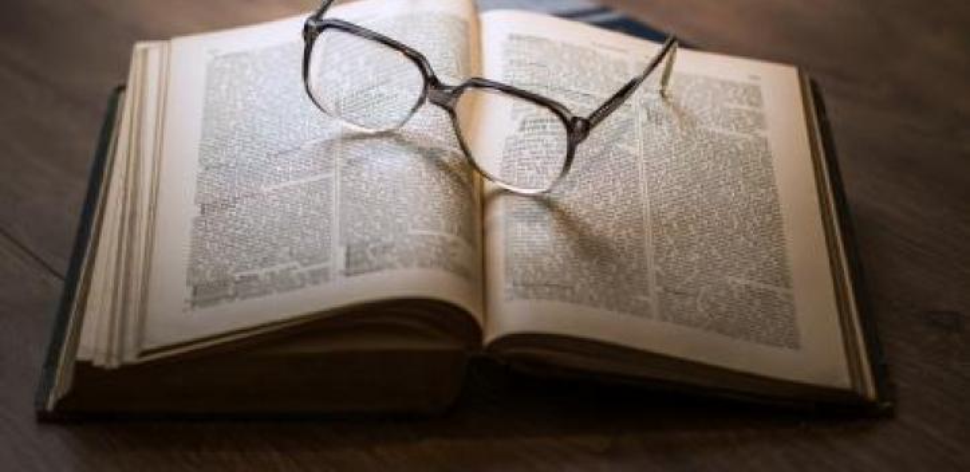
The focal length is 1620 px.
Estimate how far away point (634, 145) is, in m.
0.769
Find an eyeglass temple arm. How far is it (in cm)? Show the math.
Pixel: (638, 81)
Edge pixels: (590, 125), (677, 43)
Apparent size = √((677 - 590)² + (125 - 43)²) = 120 px
Actual size ≈ 5.6 cm
Depth = focal length × actual size / apparent size = 1620 × 5.6 / 120 = 75.6 cm
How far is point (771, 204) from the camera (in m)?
0.760
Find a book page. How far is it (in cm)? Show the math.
Pixel: (666, 211)
Edge pixels: (481, 20), (848, 385)
Apparent size = √((848 - 481)² + (385 - 20)²) = 518 px
Actual size ≈ 23.6 cm
Depth = focal length × actual size / apparent size = 1620 × 23.6 / 518 = 73.8 cm
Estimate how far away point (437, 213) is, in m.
0.707
